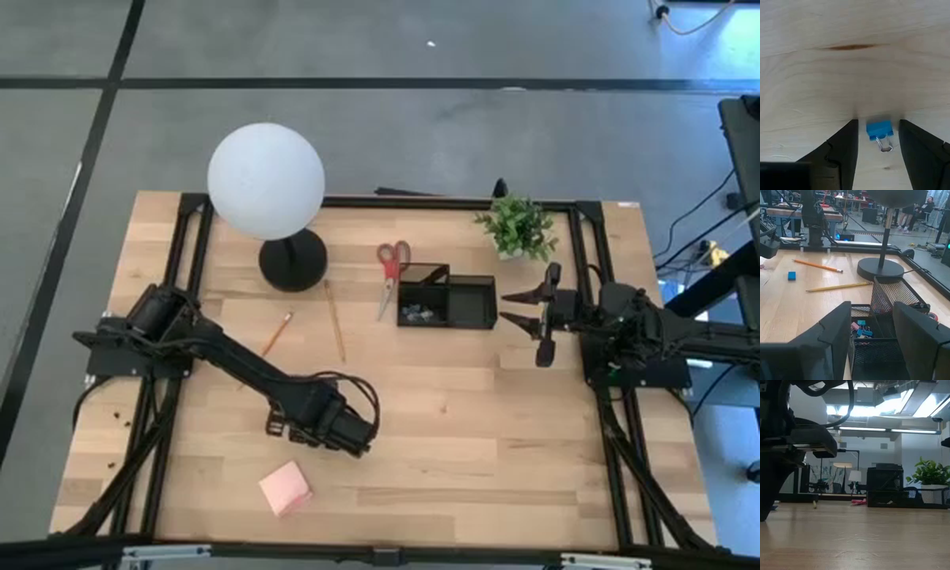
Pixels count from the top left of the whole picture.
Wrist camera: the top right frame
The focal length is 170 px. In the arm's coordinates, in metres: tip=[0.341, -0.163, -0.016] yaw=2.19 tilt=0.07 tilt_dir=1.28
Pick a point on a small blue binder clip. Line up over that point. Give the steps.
Small blue binder clip: pixel (878, 129)
Spot straight below the gripper: (873, 126)
Offset right in the image: about 0.002 m
Offset up in the image: about 0.001 m
Image right, in the arm's axes = (cos(yaw), sin(yaw)) = (cos(2.19), sin(2.19)) = (-0.580, 0.814)
Image up, in the arm's axes = (-sin(yaw), cos(yaw)) = (-0.814, -0.580)
Move = offset right * image right + offset up * image up = 0.002 * (-0.580, 0.814) + 0.001 * (-0.814, -0.580) = (-0.002, 0.001) m
Goal = tip + move = (0.341, -0.163) + (-0.002, 0.001) = (0.339, -0.162) m
Distance to move = sqrt((-0.002)^2 + 0.001^2) = 0.002 m
Lined up already (within 0.02 m)? 0.002 < 0.02, so yes
